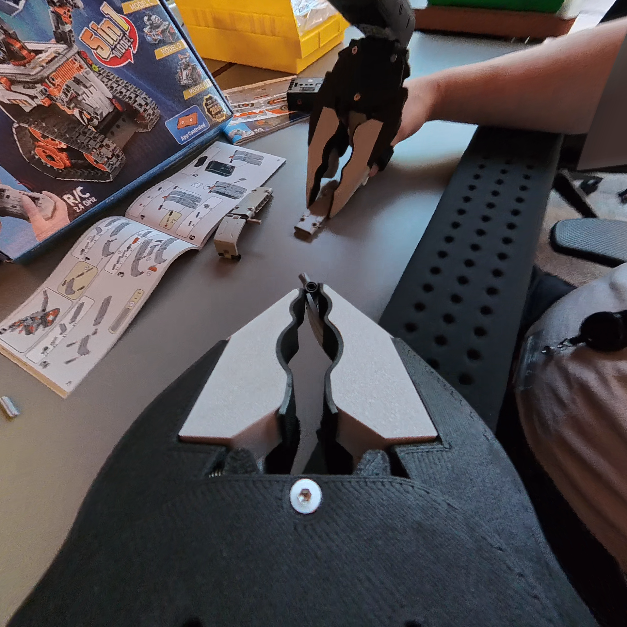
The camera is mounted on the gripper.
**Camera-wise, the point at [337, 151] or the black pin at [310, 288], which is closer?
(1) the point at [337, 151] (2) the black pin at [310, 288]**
2

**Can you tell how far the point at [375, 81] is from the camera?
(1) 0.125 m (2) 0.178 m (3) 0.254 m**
3

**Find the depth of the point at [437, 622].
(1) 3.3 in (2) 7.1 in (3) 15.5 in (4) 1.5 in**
4

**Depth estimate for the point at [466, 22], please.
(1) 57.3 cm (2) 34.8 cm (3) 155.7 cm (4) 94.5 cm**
1

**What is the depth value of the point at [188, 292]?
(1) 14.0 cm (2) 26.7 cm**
2

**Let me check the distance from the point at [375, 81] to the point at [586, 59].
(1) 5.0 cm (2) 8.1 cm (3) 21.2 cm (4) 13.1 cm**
3

